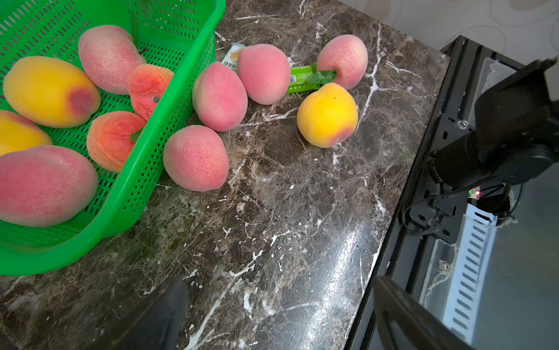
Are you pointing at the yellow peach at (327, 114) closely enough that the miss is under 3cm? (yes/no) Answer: no
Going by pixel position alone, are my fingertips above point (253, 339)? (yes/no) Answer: Yes.
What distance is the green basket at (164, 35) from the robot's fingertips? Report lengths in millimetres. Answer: approx 425mm
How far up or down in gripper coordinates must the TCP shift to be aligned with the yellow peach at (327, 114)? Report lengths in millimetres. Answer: Move the gripper 38mm up.
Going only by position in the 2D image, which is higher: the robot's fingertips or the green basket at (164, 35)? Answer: The green basket at (164, 35) is higher in the 2D image.
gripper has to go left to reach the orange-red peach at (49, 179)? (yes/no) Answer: yes
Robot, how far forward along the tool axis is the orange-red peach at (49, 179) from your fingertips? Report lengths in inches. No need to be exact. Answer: The orange-red peach at (49, 179) is 4in ahead.
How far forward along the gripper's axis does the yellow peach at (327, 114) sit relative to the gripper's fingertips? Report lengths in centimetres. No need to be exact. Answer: Around 19cm forward.
